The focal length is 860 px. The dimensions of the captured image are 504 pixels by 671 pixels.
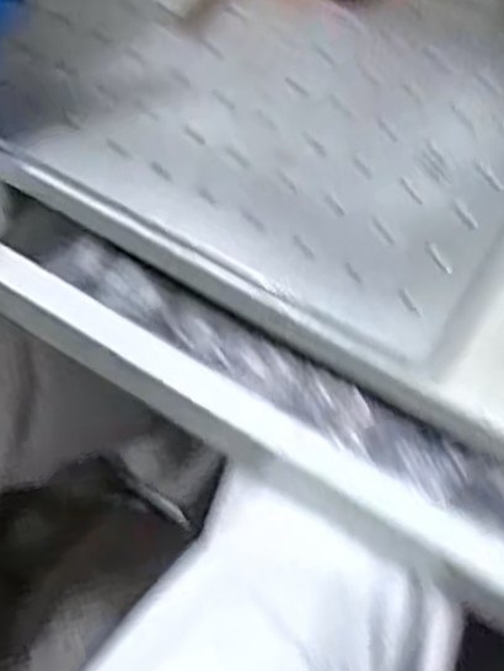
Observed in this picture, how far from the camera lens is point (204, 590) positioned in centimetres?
45.4

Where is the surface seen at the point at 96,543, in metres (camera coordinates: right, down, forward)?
(-0.181, 0.243, 1.041)

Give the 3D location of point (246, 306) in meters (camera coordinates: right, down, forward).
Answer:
(-0.002, -0.013, 0.378)

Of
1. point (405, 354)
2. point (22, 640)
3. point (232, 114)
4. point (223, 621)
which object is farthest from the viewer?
point (22, 640)

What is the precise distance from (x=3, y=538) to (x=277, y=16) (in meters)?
0.773

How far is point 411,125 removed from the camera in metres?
0.387

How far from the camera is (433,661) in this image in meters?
0.435

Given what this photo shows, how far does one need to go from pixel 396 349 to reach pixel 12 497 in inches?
30.21

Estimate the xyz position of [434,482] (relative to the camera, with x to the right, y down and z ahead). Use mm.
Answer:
(82, 66, 392)

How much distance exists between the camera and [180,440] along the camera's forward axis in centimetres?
89.6

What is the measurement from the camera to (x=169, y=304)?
432 millimetres

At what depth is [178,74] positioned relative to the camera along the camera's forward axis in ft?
1.326

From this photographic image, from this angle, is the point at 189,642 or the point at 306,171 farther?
the point at 189,642

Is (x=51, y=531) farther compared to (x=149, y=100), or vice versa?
(x=51, y=531)

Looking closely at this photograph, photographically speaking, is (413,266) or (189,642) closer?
(413,266)

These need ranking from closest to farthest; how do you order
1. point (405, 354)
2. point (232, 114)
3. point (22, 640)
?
point (405, 354) → point (232, 114) → point (22, 640)

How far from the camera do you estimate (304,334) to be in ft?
1.200

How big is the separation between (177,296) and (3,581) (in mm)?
706

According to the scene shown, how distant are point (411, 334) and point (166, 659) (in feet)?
0.721

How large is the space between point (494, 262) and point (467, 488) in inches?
4.04

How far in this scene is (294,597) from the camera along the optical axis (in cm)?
42.7

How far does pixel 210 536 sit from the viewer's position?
0.466m

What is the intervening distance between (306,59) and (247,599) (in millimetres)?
264
